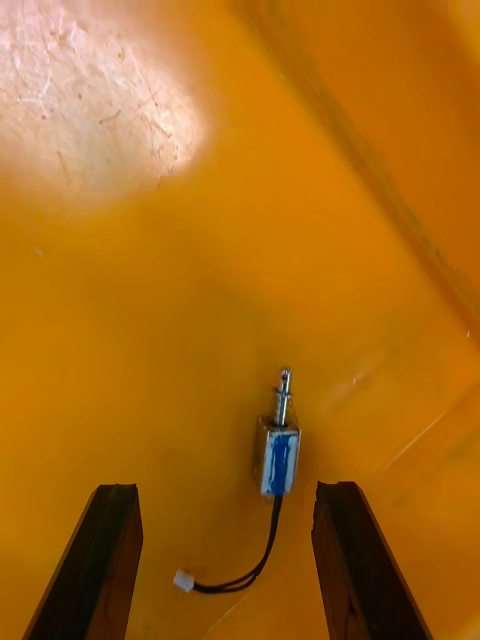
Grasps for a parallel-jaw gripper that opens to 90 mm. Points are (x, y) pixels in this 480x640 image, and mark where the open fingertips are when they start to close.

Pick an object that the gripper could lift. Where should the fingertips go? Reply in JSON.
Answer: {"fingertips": [[227, 488], [307, 484]]}

